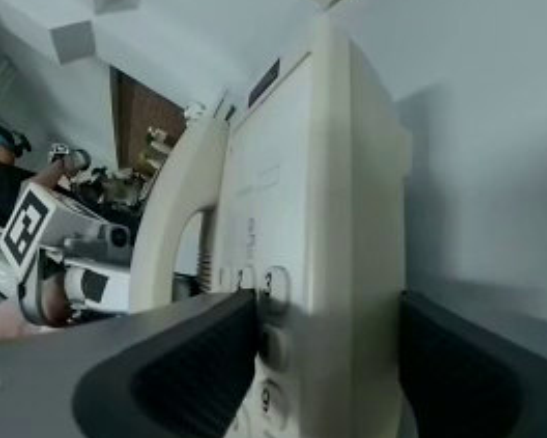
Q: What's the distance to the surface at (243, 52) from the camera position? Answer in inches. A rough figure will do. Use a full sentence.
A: From the lens, the surface at (243, 52) is about 45 inches away.
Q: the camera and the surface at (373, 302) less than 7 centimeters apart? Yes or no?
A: no
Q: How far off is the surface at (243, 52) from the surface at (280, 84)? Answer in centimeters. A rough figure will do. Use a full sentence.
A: The surface at (280, 84) and the surface at (243, 52) are 119 centimeters apart.
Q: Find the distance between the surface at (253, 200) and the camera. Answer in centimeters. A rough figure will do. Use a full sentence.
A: The surface at (253, 200) appears at a camera distance of 12 centimeters.
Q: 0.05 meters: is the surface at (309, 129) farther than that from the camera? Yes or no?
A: yes
